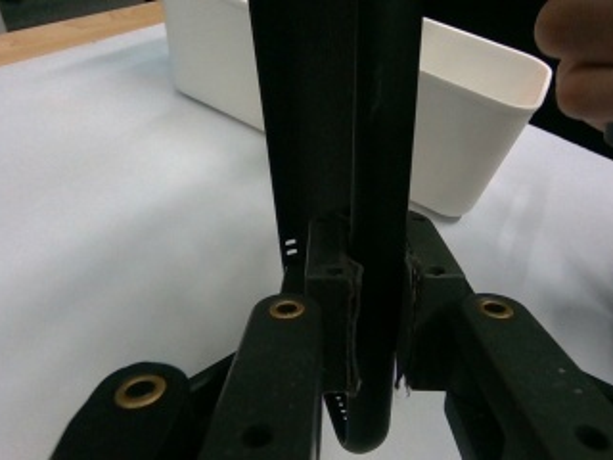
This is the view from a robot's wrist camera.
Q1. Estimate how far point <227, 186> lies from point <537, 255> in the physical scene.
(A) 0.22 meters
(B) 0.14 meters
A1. (A) 0.22 meters

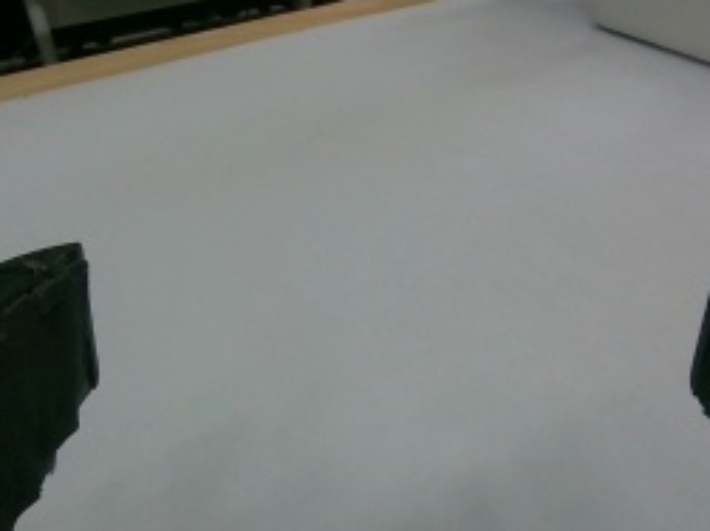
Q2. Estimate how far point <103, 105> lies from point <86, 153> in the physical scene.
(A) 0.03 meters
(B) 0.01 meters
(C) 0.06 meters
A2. (C) 0.06 meters

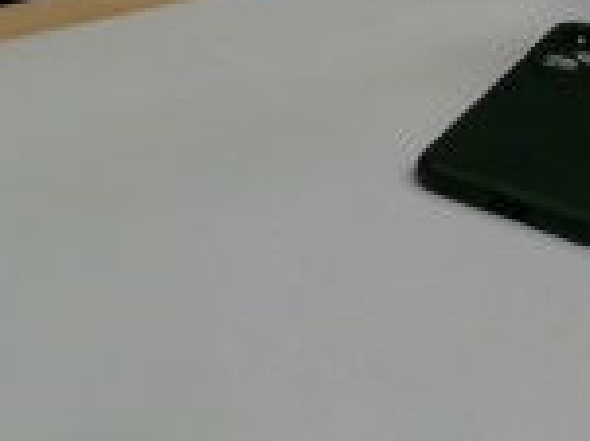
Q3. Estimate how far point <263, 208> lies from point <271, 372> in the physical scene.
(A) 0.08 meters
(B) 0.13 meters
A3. (A) 0.08 meters

